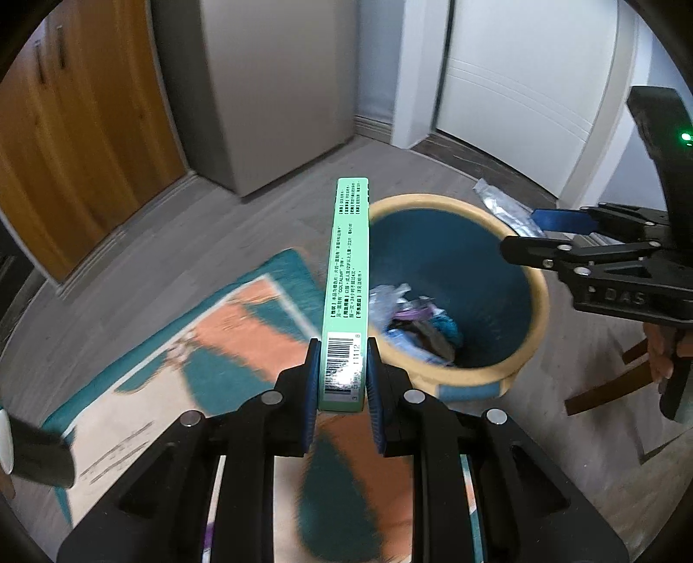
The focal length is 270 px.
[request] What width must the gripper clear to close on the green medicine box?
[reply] 0.019 m
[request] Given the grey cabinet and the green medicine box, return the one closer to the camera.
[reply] The green medicine box
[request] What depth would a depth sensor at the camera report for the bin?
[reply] 0.270 m
